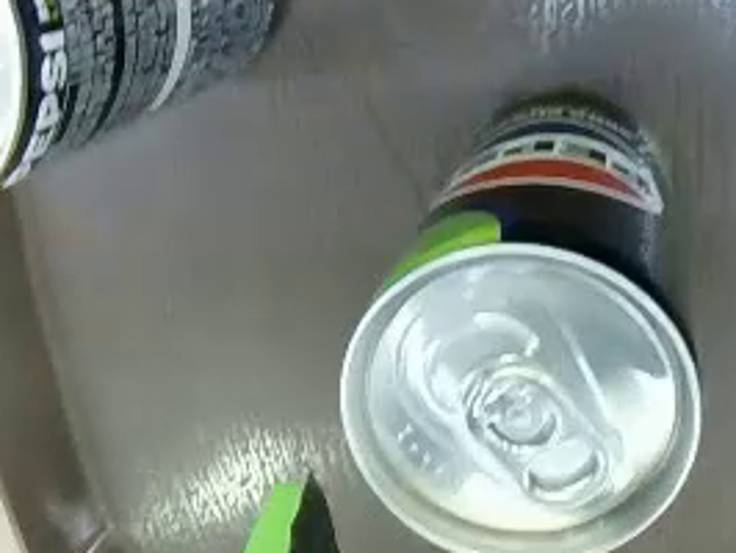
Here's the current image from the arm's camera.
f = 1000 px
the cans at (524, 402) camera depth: 138 millimeters
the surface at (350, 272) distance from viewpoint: 271 millimeters
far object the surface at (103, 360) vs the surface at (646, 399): the surface at (103, 360)
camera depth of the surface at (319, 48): 250 millimeters
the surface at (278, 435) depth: 297 millimeters
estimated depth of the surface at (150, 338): 296 millimeters
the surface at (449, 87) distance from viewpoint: 245 millimeters
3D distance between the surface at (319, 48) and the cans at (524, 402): 140 millimeters
